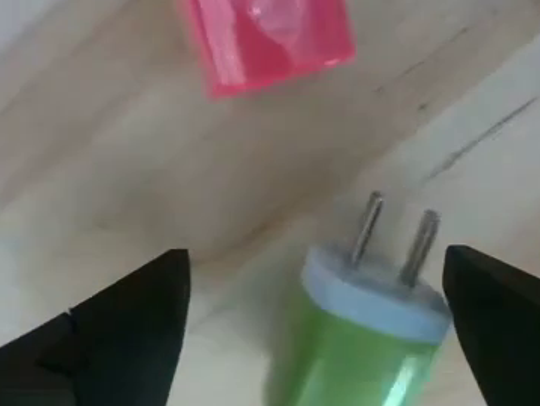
- Scanning the image column by column from right to left, which do you reach first, the pink charger at (254, 6) or the green charger at (359, 353)?
= the green charger
- To grab the pink charger at (254, 6) from the side while staying clear of the green charger at (359, 353), approach from its left or right side, camera's view?
= left
